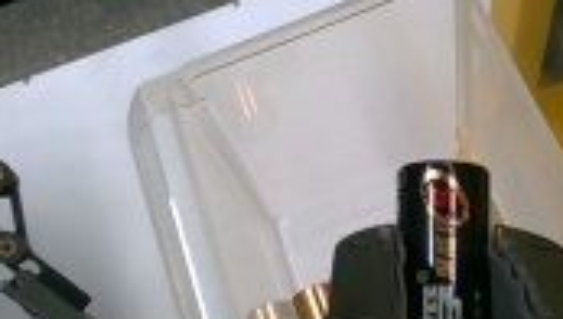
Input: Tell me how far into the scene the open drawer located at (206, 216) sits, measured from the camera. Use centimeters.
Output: Looks like 14.4 centimeters.
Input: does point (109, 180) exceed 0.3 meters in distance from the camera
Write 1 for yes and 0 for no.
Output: 1
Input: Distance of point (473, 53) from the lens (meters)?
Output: 0.168 meters.
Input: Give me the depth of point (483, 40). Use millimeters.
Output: 158 millimeters, roughly.
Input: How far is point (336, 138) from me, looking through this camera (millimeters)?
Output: Roughly 200 millimeters.
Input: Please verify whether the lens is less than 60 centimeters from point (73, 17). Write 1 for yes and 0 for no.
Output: 0
